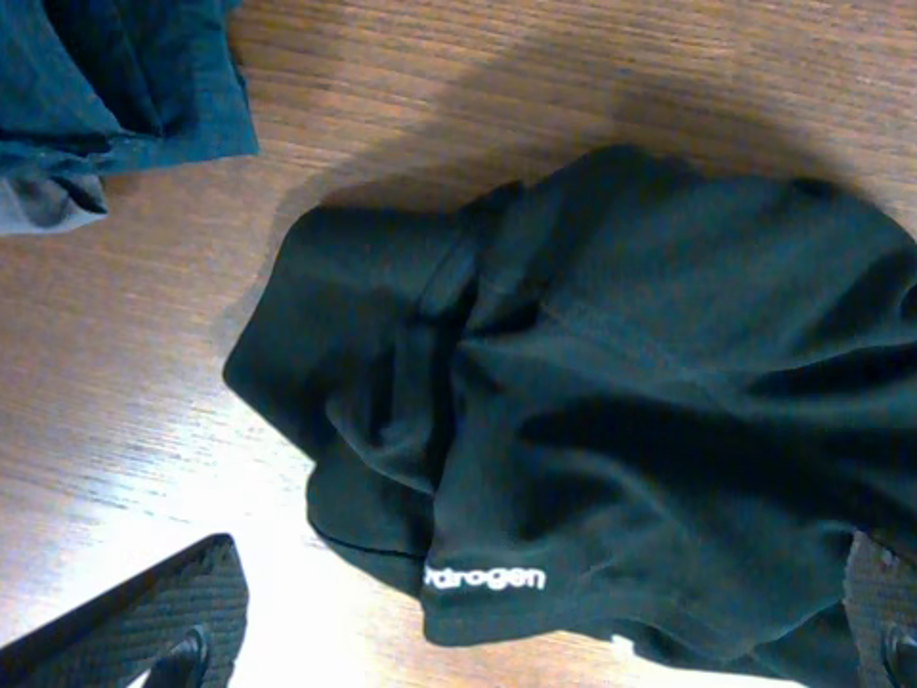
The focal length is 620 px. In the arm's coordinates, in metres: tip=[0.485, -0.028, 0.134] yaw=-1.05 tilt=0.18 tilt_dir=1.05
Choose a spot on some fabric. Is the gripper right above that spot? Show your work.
Fabric: pixel (627, 379)
Spot straight below the gripper: (580, 350)
Gap right in the picture: about 0.016 m
Gap up in the picture: about -0.013 m
Picture right, in the arm's axes = (cos(yaw), sin(yaw)) = (cos(-1.05), sin(-1.05)) = (0.498, -0.867)
Picture up, in the arm's axes = (-sin(yaw), cos(yaw)) = (0.867, 0.498)
Move = gap right * picture right + gap up * picture up = 0.016 * (0.498, -0.867) + (-0.013) * (0.867, 0.498) = (-0.003, -0.020) m
New position = tip + move = (0.485, -0.028) + (-0.003, -0.020) = (0.482, -0.048) m
Length of the move = sqrt((-0.003)^2 + (-0.020)^2) = 0.02022 m
Lined up (within 0.02 m)? 0.02022 >= 0.02, so no
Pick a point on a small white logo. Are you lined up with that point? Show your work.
Small white logo: pixel (444, 580)
Spot straight below the gripper: (580, 350)
Gap right in the picture: about -0.045 m
Gap up in the picture: about -0.080 m
Picture right, in the arm's axes = (cos(yaw), sin(yaw)) = (cos(-1.05), sin(-1.05)) = (0.498, -0.867)
Picture up, in the arm's axes = (-sin(yaw), cos(yaw)) = (0.867, 0.498)
Move = gap right * picture right + gap up * picture up = -0.045 * (0.498, -0.867) + (-0.080) * (0.867, 0.498) = (-0.092, -0.001) m
New position = tip + move = (0.485, -0.028) + (-0.092, -0.001) = (0.393, -0.029) m
Length of the move = sqrt((-0.092)^2 + (-0.001)^2) = 0.092 m
Lined up (within 0.02 m)? 0.092 >= 0.02, so no
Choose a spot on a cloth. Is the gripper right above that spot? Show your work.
Cloth: pixel (130, 107)
Spot straight below the gripper: (580, 350)
Gap right in the picture: about -0.136 m
Gap up in the picture: about 0.073 m
Picture right, in the arm's axes = (cos(yaw), sin(yaw)) = (cos(-1.05), sin(-1.05)) = (0.498, -0.867)
Picture up, in the arm's axes = (-sin(yaw), cos(yaw)) = (0.867, 0.498)
Move = gap right * picture right + gap up * picture up = -0.136 * (0.498, -0.867) + 0.073 * (0.867, 0.498) = (-0.004, 0.154) m
New position = tip + move = (0.485, -0.028) + (-0.004, 0.154) = (0.481, 0.126) m
Length of the move = sqrt((-0.004)^2 + 0.154^2) = 0.154 m
Lined up (within 0.02 m)? 0.154 >= 0.02, so no
